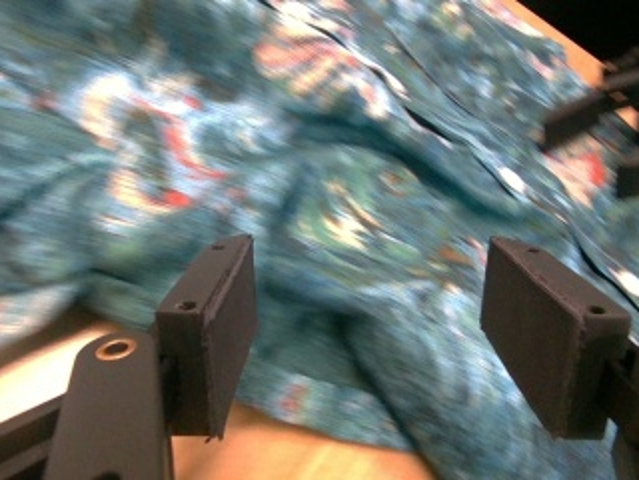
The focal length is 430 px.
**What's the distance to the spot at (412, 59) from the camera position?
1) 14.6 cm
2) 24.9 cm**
2

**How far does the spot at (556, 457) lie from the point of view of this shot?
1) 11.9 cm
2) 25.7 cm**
1

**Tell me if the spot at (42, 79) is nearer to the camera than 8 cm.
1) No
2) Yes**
1

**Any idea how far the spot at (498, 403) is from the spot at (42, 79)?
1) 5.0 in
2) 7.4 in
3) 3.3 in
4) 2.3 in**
2

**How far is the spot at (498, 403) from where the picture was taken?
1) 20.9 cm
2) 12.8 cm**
2

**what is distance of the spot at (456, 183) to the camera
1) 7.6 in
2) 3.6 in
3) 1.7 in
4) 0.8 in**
1

